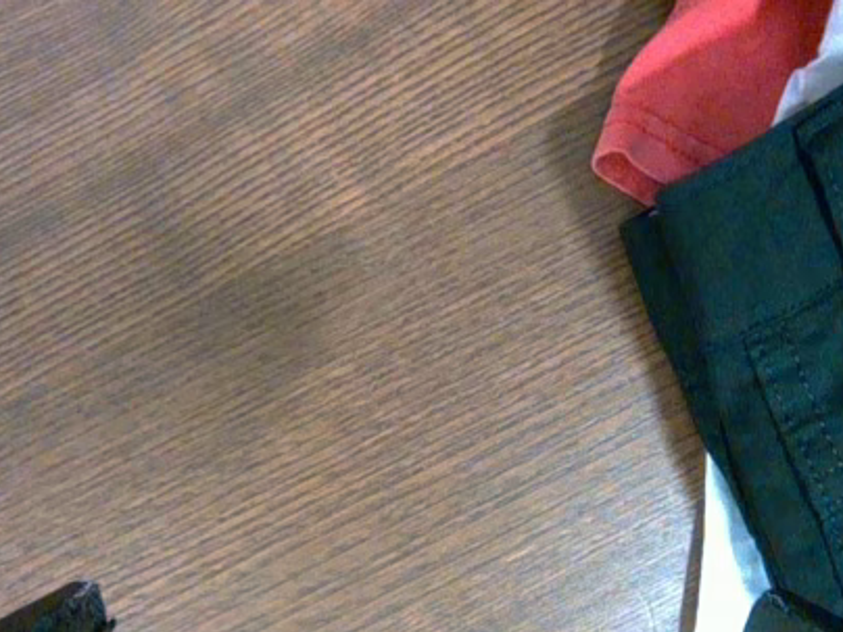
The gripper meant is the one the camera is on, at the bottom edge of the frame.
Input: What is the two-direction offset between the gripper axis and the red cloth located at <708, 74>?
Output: Right: 0.074 metres, up: 0.069 metres
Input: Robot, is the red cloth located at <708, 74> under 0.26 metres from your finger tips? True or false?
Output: True
